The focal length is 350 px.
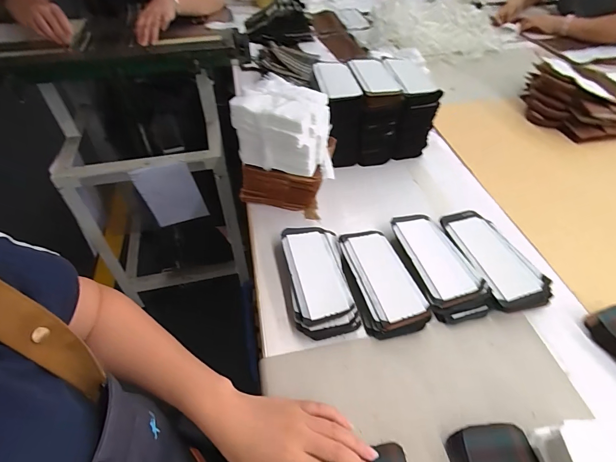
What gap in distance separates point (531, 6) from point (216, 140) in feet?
4.533

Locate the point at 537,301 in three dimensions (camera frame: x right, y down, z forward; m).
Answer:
(0.311, 0.096, 0.470)

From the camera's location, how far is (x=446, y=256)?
520 millimetres

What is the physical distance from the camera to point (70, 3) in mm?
994

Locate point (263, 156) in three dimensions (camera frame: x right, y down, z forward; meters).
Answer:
(-0.069, -0.117, 0.543)

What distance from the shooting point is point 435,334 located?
0.455 metres

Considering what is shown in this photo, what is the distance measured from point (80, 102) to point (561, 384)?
1.326 m

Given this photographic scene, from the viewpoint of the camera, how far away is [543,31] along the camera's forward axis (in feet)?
3.899

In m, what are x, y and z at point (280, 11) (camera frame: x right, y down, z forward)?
(-0.084, -0.677, 1.070)

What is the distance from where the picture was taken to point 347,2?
4.628 ft

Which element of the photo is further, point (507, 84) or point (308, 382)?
point (507, 84)

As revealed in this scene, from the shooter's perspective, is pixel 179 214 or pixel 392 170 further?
pixel 179 214

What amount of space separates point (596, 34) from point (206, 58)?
1247 millimetres

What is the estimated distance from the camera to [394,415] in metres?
0.394

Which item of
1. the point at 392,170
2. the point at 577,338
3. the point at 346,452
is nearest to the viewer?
the point at 346,452

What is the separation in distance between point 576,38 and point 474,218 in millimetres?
1064

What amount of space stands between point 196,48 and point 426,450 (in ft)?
2.855

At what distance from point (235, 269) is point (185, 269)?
0.176 m

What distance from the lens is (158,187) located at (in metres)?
0.907

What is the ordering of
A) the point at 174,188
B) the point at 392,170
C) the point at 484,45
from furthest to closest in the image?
1. the point at 484,45
2. the point at 174,188
3. the point at 392,170

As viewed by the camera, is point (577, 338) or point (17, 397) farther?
point (577, 338)

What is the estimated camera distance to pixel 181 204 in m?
0.951

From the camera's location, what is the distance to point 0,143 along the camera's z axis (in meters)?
0.833
